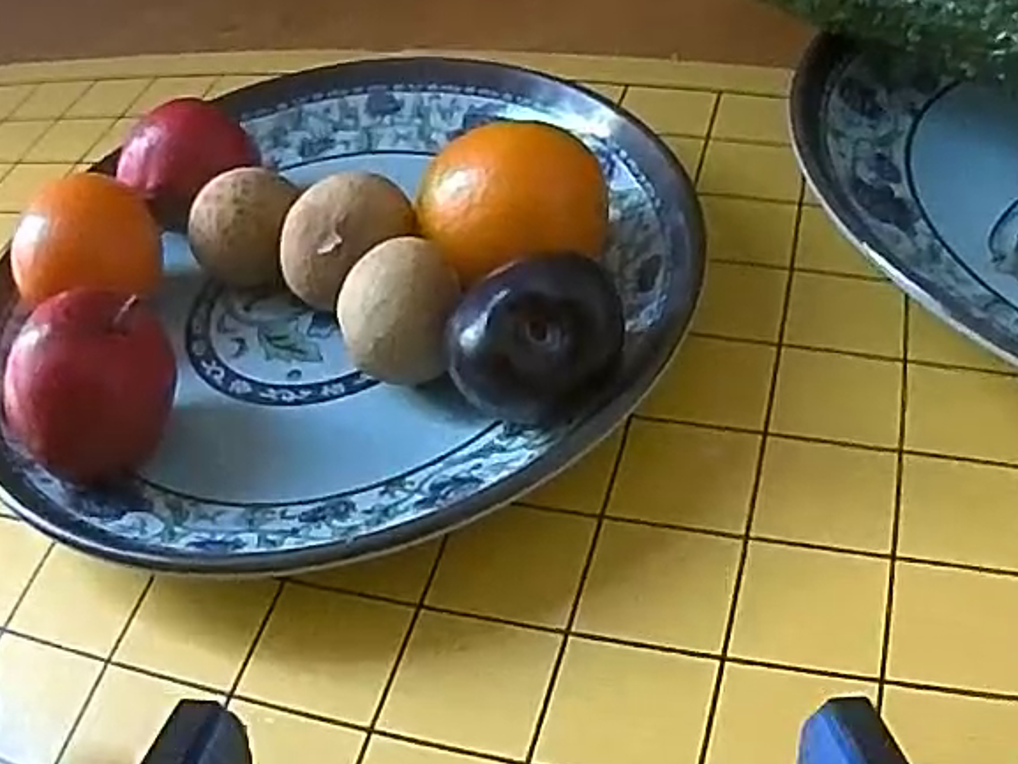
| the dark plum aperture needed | 0.027 meters. |
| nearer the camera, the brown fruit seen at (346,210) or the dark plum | The dark plum. |
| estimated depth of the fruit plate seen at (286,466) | 0.184 meters. |
